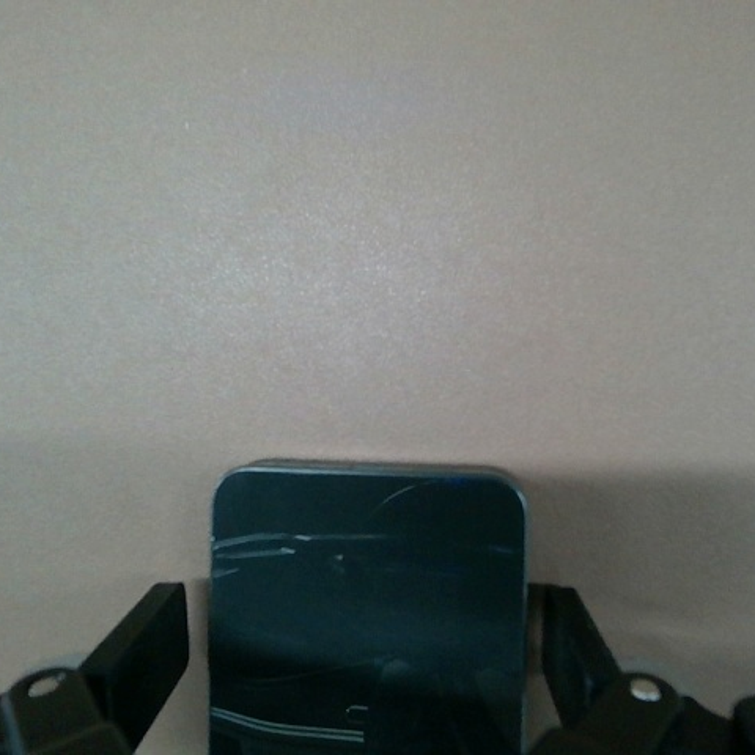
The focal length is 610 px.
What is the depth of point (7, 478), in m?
0.157
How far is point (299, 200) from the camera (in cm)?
15.2
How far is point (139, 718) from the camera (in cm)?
12.3
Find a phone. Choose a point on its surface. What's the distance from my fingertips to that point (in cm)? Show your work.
Where the fingertips would meet: at (371, 601), depth ≈ 16.4 cm
Phone: at (367, 606), depth ≈ 13.3 cm
Ahead = object depth − fingertip depth = 13.3 − 16.4 = -3.1 cm
Right of the fingertips ≈ 0.1 cm
Down from the fingertips ≈ -1.0 cm
Total distance = √(ahead² + right² + down²) = √((-3.1)² + 0.1² + (-1.0)²) = 3.3 cm
